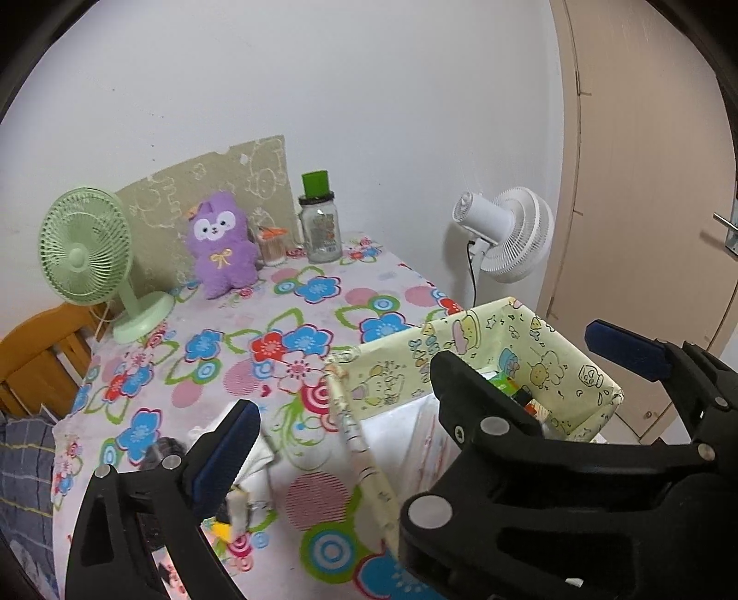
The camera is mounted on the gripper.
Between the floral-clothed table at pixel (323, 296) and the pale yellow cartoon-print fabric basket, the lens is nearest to the pale yellow cartoon-print fabric basket.
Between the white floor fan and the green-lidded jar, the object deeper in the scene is the white floor fan.
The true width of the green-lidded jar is 7 centimeters.
